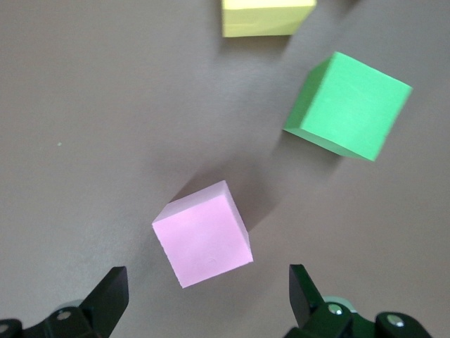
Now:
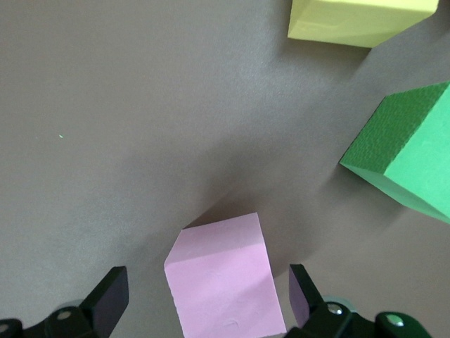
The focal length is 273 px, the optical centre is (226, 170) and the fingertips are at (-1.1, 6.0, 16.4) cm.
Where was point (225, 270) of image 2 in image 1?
[199, 220]
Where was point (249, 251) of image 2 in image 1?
[214, 202]
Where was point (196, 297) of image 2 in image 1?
[180, 245]
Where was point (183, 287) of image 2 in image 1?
[170, 238]
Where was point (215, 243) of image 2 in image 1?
[190, 204]
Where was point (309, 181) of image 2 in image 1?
[262, 147]
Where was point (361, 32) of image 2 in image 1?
[275, 24]
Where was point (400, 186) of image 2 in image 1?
[315, 135]
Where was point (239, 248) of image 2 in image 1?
[207, 201]
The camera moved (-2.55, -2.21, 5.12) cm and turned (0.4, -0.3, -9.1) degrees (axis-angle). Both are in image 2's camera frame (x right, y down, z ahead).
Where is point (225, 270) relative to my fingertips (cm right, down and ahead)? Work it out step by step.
Match in image 1: (199, 220)
Lens distortion: small
Without the rotation = (199, 220) rotated by (-0.4, 0.3, 9.1) degrees = (193, 217)
Disparity in y = 217 − 270 = -53 px
Pixels from centre = 217 − 170 = 47 px
Depth = (focal length × move down − pixels from centre × move ahead) ÷ disparity = (273 × (-2.21) − 47 × 5.12) ÷ (-53) = (-603.33 − 240.64) ÷ (-53) = -843.97 ÷ (-53) = 15.9 cm
Right of the camera = (x − centre x) × depth ÷ focal length = (225 − 226) × 15.9 ÷ 273 = -0.1 cm
Down from the camera = (y − centre y) × depth ÷ focal length = (270 − 170) × 15.9 ÷ 273 = 5.8 cm
From the fingertips = (right, down, depth) − fingertips = (-0.1, 5.8, 15.9) − (-1.1, 6.0, 16.4) = (1.0, -0.2, -0.5) cm
Between the fingers? yes
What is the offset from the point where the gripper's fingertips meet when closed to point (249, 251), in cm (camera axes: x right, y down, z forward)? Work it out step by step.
Match in image 1: (214, 202)
Lens distortion: small
Without the rotation = (214, 202) rotated by (-0.4, 0.3, 9.1) degrees = (210, 202)
Disparity in y = 202 − 251 = -49 px
Pixels from centre = 202 − 170 = 32 px
Depth = (focal length × move down − pixels from centre × move ahead) ÷ disparity = (273 × (-2.21) − 32 × 5.12) ÷ (-49) = (-603.33 − 163.84) ÷ (-49) = -767.17 ÷ (-49) = 15.7 cm
Right of the camera = (x − centre x) × depth ÷ focal length = (249 − 226) × 15.7 ÷ 273 = 1.3 cm
Down from the camera = (y − centre y) × depth ÷ focal length = (251 − 170) × 15.7 ÷ 273 = 4.7 cm
From the fingertips = (right, down, depth) − fingertips = (1.3, 4.7, 15.7) − (-1.1, 6.0, 16.4) = (2.4, -1.3, -0.7) cm
Between the fingers? maybe
